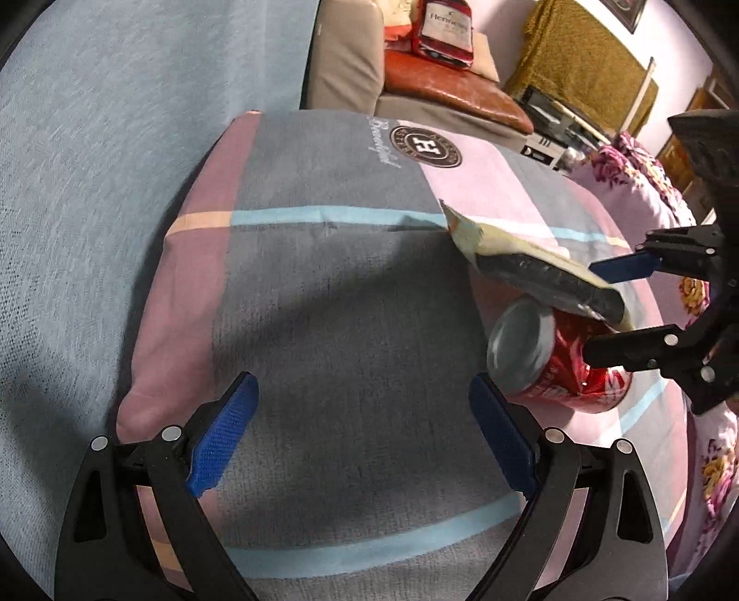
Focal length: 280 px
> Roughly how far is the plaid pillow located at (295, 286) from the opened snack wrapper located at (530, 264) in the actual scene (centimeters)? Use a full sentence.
The distance of the plaid pillow located at (295, 286) from the opened snack wrapper located at (530, 264) is about 12.2 centimeters.
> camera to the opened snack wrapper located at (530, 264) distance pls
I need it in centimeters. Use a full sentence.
The opened snack wrapper located at (530, 264) appears at a camera distance of 11.5 centimeters.
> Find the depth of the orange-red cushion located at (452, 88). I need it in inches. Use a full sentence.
The orange-red cushion located at (452, 88) sits 29.4 inches from the camera.
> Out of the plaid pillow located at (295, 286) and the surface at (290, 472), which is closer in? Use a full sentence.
The plaid pillow located at (295, 286) and the surface at (290, 472) differ in depth, and the closer of them is the surface at (290, 472).
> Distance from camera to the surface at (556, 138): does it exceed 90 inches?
no
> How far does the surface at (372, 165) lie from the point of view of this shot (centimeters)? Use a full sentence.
From where the picture was taken, the surface at (372, 165) is about 22.7 centimeters away.
